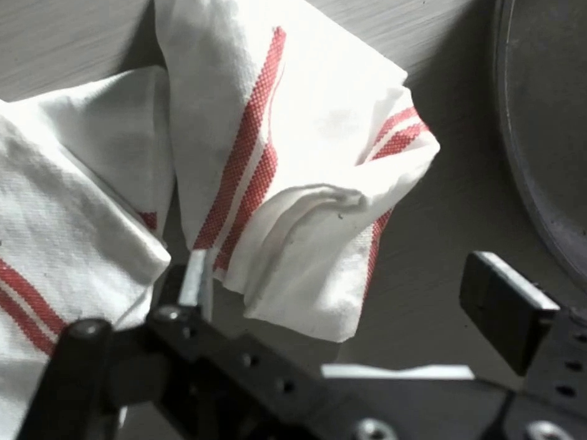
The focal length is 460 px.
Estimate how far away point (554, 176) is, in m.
0.28
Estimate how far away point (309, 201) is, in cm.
20.7
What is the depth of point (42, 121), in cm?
25.9
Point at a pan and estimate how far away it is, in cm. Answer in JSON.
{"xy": [579, 140], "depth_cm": 27.4}
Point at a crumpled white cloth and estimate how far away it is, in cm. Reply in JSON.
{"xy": [280, 171], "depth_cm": 22.3}
